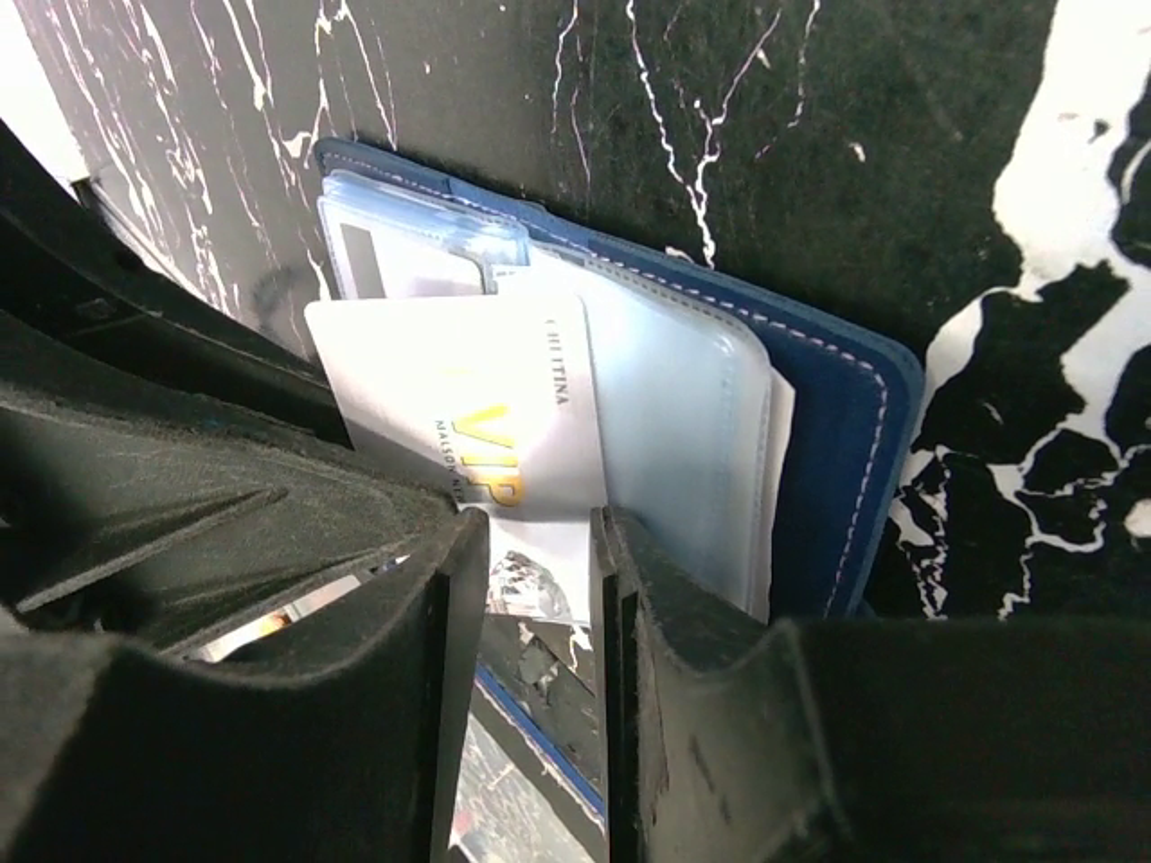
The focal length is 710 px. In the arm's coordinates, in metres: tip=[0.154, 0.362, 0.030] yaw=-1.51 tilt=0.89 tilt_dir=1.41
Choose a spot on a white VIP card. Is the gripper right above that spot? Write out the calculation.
White VIP card: pixel (482, 405)
Where the gripper would land: (541, 516)
Gap right in the picture ≈ -0.013 m
Gap up in the picture ≈ 0.025 m
Picture right, in the arm's axes = (cos(yaw), sin(yaw)) = (cos(-1.51), sin(-1.51)) = (0.061, -0.998)
Picture up, in the arm's axes = (-sin(yaw), cos(yaw)) = (0.998, 0.061)
Move = gap right * picture right + gap up * picture up = -0.013 * (0.061, -0.998) + 0.025 * (0.998, 0.061) = (0.024, 0.014) m
Goal = tip + move = (0.154, 0.362) + (0.024, 0.014) = (0.178, 0.376) m
Distance to move = sqrt(0.024^2 + 0.014^2) = 0.028 m
Lined up (within 0.02 m)? 0.028 >= 0.02, so no
